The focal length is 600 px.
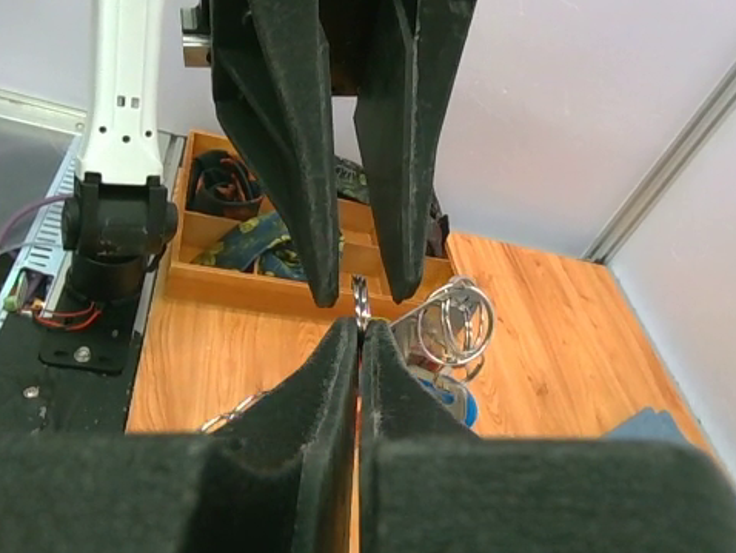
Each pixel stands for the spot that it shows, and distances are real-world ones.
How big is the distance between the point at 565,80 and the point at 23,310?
0.729 m

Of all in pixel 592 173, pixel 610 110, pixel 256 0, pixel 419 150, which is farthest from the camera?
pixel 592 173

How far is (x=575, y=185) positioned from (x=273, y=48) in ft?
2.974

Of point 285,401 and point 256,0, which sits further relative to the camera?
point 256,0

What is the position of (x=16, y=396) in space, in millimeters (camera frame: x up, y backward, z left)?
(-98, -499, 287)

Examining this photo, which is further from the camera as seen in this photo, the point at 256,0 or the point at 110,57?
the point at 110,57

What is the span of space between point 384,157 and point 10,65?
760 mm

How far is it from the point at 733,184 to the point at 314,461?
3.120ft

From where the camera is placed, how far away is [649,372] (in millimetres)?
845

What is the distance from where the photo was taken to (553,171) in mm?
942

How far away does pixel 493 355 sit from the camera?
29.58 inches

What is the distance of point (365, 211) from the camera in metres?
0.801

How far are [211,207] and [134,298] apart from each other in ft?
0.452

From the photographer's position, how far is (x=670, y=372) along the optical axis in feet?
2.841

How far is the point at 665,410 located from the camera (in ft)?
2.499

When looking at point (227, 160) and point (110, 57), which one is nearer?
point (110, 57)

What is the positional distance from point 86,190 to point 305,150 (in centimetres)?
39.1

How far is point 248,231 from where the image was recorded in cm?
66.8

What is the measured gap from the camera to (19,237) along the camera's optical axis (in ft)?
2.027

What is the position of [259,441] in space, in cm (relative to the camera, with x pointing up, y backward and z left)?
(-2.1, -7.7, 1.4)

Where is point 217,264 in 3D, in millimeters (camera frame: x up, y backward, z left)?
(14, -655, 162)

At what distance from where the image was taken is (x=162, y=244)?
0.550 m

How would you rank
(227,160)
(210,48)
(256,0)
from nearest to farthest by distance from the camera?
(256,0) < (210,48) < (227,160)
